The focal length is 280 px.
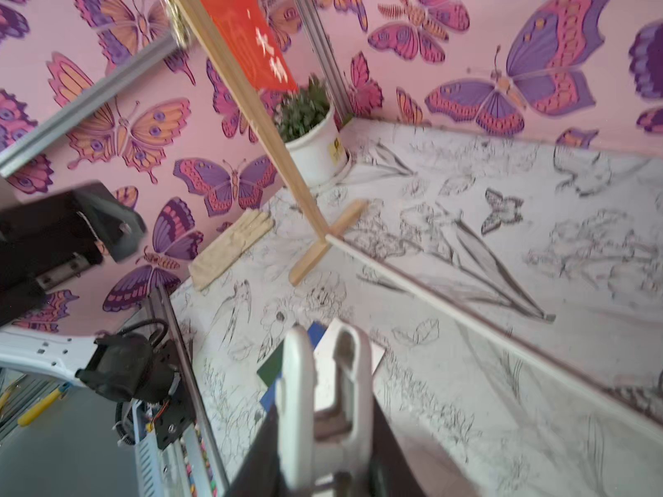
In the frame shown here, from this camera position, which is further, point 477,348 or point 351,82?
point 351,82

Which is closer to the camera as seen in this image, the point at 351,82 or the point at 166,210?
the point at 166,210

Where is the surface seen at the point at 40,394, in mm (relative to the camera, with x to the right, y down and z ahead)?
(-714, 333, 666)

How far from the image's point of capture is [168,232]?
2.339 ft

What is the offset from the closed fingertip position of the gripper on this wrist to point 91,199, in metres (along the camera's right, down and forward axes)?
(-0.184, -0.084, 0.115)

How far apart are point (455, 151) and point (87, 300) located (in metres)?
0.902

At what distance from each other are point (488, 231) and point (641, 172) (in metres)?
0.206

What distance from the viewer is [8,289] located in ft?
0.619

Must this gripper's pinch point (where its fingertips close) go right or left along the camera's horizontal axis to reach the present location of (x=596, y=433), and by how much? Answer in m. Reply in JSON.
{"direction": "right", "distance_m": 0.256}

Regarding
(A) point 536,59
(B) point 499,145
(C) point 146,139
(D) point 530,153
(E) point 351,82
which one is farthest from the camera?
(E) point 351,82

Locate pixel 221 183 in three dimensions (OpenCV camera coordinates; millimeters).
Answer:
(-301, -165, 749)

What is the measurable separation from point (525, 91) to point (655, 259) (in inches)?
12.29

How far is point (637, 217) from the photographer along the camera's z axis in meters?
0.373

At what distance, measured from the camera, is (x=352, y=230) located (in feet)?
1.879

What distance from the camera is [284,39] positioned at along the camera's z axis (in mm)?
711

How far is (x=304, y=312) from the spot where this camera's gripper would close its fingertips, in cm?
41.3

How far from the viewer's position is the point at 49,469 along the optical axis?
527 mm

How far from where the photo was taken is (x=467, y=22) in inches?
19.16

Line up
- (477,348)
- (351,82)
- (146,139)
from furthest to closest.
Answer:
(351,82), (146,139), (477,348)

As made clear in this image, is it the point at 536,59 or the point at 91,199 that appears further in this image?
the point at 536,59

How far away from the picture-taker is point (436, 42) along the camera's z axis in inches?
21.60

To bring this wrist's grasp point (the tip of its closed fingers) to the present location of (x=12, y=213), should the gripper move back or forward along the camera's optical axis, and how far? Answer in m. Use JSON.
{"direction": "forward", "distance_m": 0.093}

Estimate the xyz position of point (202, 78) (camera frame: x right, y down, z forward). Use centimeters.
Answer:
(-30.1, -36.9, 63.4)

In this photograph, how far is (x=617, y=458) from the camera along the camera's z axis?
266mm

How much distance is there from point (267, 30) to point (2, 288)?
274 mm

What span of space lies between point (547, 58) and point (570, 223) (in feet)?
0.805

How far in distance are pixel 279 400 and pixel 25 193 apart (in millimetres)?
763
